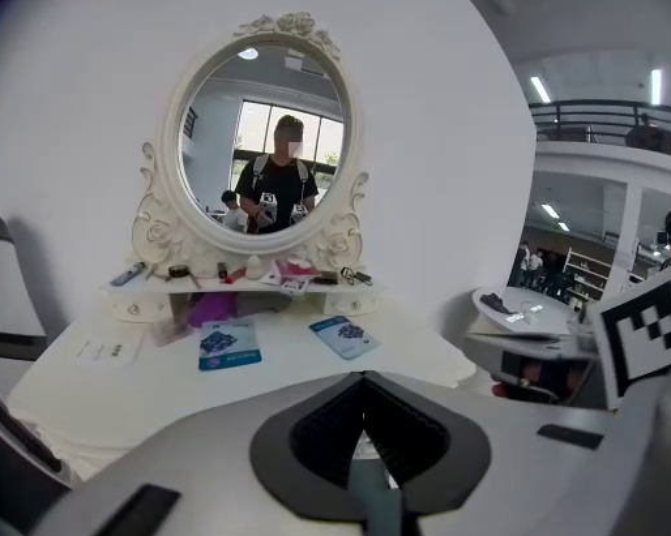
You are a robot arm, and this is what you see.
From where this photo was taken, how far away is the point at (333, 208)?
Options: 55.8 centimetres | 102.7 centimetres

55.8 centimetres

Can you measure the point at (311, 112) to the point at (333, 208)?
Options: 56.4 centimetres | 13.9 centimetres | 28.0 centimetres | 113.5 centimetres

28.0 centimetres

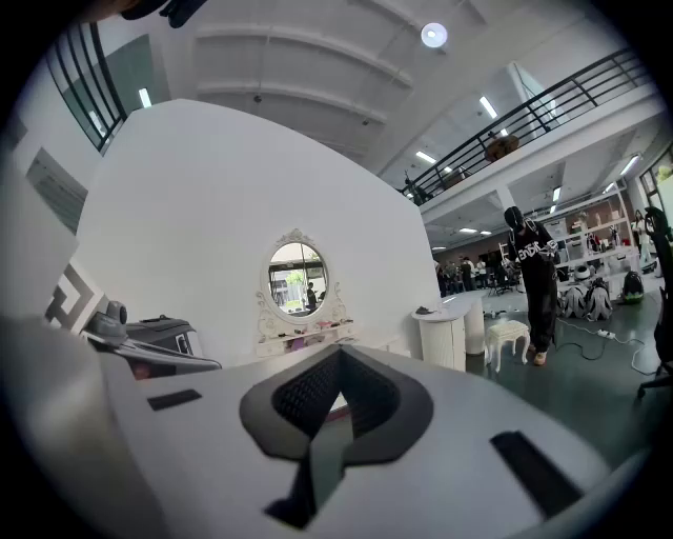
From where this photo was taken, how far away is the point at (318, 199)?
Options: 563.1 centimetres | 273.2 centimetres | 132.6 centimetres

132.6 centimetres

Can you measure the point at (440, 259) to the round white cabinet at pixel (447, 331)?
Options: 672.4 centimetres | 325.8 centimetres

672.4 centimetres

